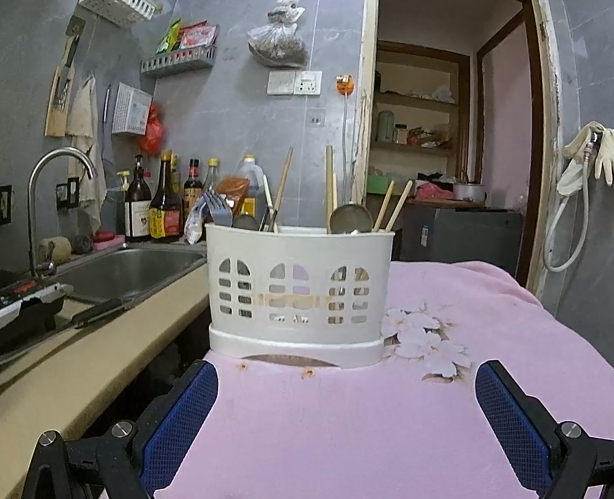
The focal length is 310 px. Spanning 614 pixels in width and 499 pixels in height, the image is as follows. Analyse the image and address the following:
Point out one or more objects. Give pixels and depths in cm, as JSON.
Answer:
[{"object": "pink cloth", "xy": [342, 463], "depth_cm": 16.1}, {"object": "fork", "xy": [215, 208], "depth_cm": 33.1}, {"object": "round spoon", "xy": [352, 218], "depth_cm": 30.5}]

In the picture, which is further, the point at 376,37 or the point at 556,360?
the point at 376,37

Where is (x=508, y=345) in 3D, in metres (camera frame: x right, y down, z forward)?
(0.247, 0.115, 0.305)

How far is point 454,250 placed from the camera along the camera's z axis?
1270mm

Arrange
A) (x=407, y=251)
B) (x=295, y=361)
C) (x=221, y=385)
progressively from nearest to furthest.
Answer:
(x=221, y=385) < (x=295, y=361) < (x=407, y=251)

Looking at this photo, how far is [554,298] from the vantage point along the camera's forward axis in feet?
2.91

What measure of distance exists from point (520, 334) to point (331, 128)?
2.598ft

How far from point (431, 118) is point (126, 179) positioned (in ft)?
6.90

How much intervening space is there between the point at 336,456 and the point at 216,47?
1179 millimetres

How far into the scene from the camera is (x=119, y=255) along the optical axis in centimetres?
73.8

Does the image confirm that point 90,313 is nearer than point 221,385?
No

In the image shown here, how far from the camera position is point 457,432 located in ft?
0.59

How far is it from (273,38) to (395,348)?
919 millimetres

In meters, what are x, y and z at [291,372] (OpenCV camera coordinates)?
(-0.016, 0.113, 0.269)

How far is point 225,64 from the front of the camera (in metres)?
0.90

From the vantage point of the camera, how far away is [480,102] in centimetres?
175.6

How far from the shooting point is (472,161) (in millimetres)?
1912

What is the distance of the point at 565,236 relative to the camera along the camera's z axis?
33.11 inches
